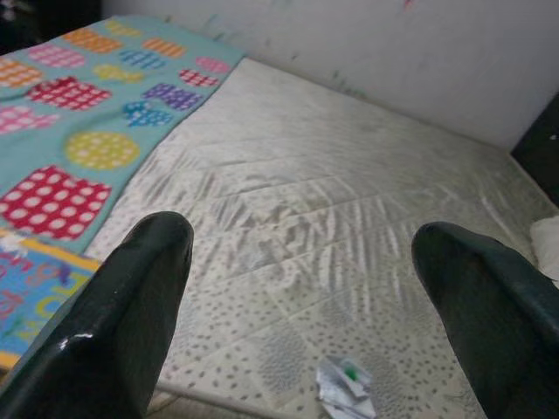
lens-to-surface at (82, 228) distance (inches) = 21.7
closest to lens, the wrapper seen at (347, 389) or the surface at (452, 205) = wrapper seen at (347, 389)
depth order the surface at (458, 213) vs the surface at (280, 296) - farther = surface at (458, 213)
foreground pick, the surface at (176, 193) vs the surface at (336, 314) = surface at (336, 314)
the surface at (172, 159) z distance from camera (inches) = 30.1
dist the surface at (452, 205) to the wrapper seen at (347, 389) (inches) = 29.2
